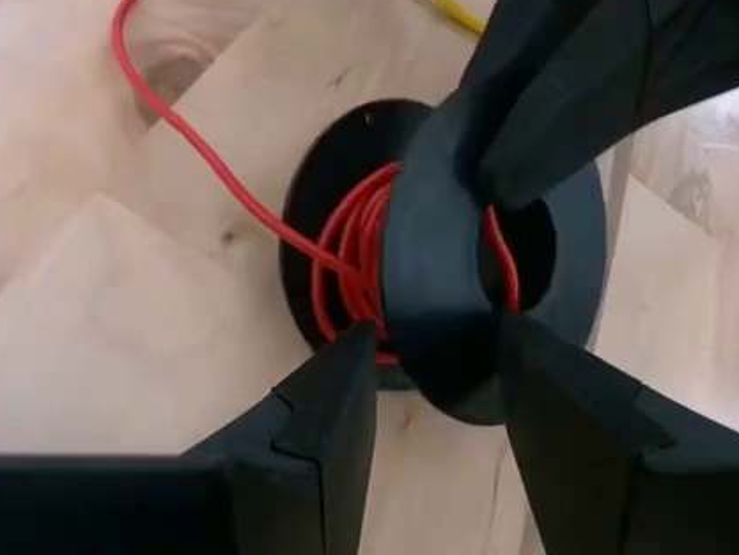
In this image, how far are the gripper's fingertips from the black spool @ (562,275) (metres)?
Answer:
0.034
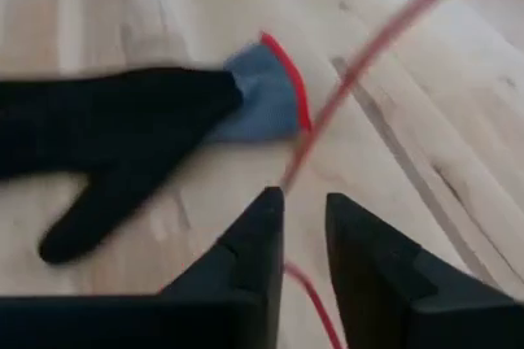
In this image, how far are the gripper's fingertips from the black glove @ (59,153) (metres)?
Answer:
0.166
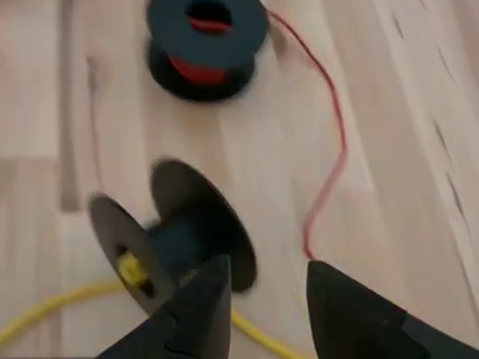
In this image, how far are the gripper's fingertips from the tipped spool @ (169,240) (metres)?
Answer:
0.051
